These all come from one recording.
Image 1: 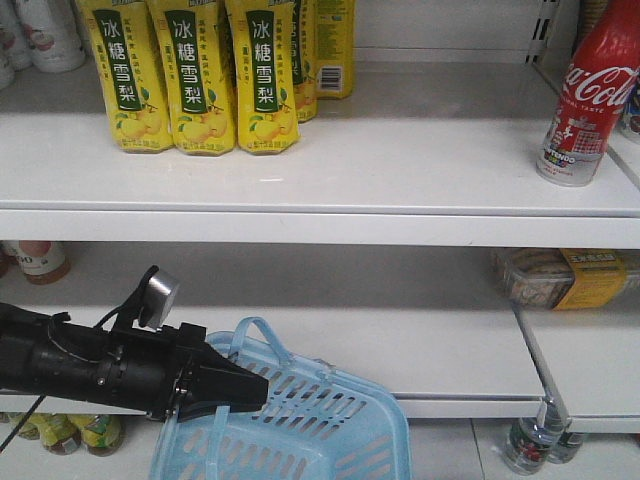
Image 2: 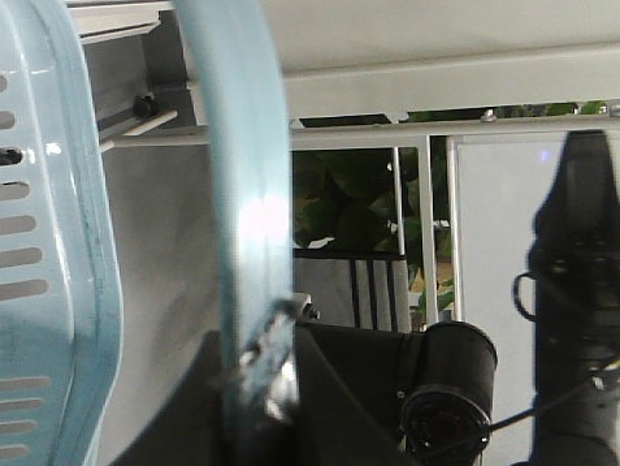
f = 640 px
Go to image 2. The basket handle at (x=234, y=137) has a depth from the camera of 8.4cm.
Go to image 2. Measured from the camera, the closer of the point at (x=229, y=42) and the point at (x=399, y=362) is the point at (x=229, y=42).
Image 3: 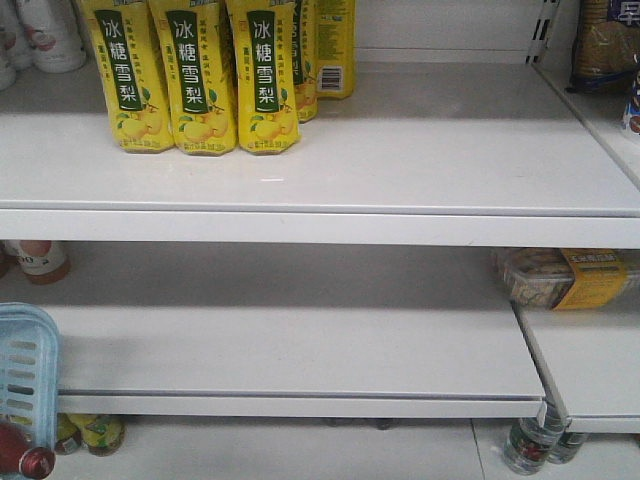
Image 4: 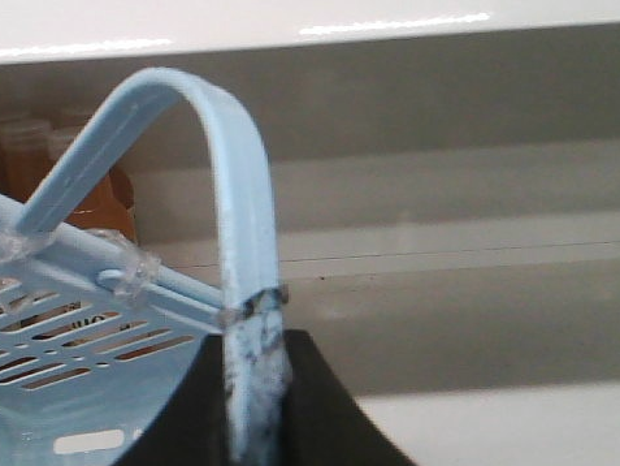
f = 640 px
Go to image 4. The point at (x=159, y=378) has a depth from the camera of 26.5cm.
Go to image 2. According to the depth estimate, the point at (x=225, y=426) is 8.1cm from the camera.
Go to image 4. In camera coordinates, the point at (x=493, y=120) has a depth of 61.1cm.
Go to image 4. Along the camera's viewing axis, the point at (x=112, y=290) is 17.9cm out.
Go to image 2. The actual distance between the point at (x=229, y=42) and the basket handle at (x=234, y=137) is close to 1.3cm.
